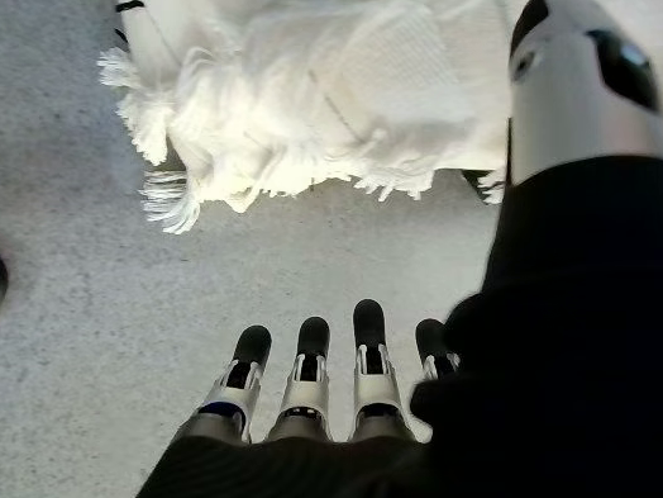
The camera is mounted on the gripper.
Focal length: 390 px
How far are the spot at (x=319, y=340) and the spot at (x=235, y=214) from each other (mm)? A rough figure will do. around 168 mm
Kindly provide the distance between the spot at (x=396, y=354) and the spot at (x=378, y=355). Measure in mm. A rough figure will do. around 272 mm
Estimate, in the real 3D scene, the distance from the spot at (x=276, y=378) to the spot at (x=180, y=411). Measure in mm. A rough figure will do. around 75 mm
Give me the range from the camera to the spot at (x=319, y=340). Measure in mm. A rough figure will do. around 142 mm
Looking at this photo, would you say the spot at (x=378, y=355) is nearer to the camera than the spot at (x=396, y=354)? yes
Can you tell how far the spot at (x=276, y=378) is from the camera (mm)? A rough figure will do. around 329 mm
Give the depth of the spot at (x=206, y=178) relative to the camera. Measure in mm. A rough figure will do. around 253 mm
